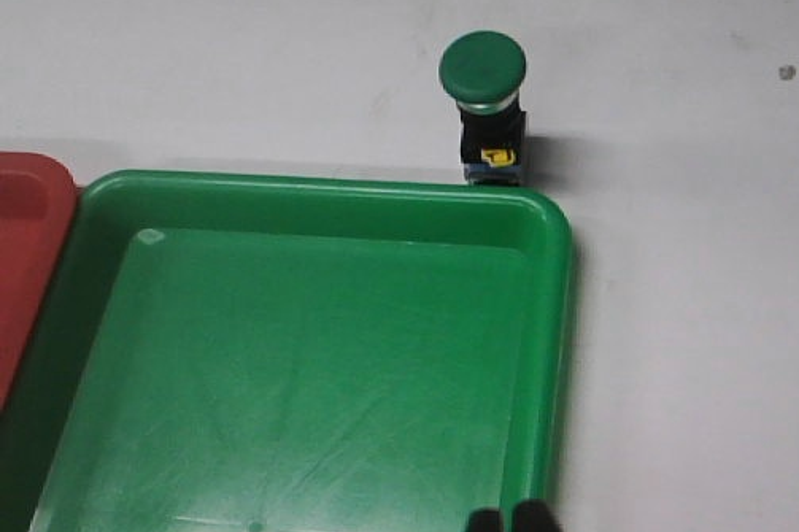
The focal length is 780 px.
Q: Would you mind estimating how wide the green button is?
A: 3.7 centimeters
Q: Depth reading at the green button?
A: 34.0 centimeters
